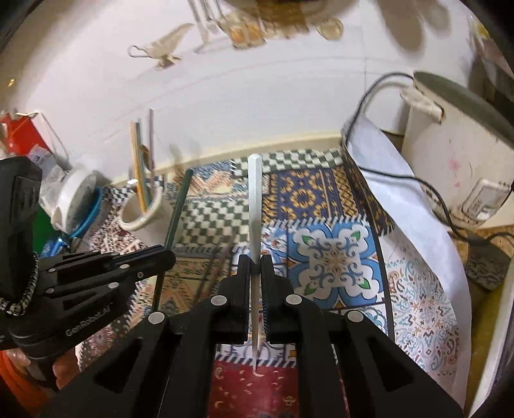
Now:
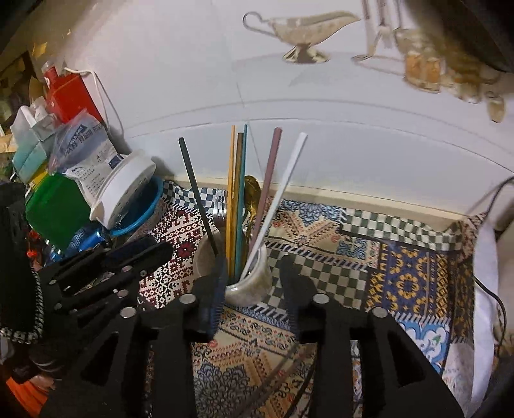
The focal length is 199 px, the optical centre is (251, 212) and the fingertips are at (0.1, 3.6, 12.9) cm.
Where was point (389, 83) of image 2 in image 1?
[223, 56]
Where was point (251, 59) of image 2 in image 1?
[137, 76]
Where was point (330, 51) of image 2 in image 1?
[181, 52]
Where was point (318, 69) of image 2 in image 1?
[177, 67]
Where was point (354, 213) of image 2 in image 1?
[241, 160]
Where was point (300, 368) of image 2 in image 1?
[215, 286]
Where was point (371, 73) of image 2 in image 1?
[210, 55]
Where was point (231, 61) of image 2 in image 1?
[125, 82]
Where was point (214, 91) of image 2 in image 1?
[119, 105]
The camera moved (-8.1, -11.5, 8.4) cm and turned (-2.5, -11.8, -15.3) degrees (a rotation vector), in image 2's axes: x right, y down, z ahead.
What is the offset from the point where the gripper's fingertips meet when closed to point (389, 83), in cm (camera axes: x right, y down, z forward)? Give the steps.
Match in image 1: (223, 56)
Lens distortion: too large to triangulate
Depth by eye ~ 14.7 cm
Right of the camera ~ 15.5 cm
Down from the camera ~ -14.5 cm
Offset = (right, down, depth) - fingertips = (15.5, -14.5, 14.7) - (0.1, 3.6, 12.9) = (15.4, -18.1, 1.8) cm
If I closed now, would that point be between the fingertips? no
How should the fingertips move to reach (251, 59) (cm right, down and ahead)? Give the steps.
Match in image 1: (137, 76)
Lens distortion: too large to triangulate
Depth by eye ~ 19.2 cm
Right of the camera ~ 0.0 cm
Down from the camera ~ -18.9 cm
Offset = (right, down, depth) - fingertips = (0.0, -18.9, 19.2) - (0.1, 3.6, 12.9) = (-0.1, -22.5, 6.3) cm
If I closed now, would that point be between the fingertips? no
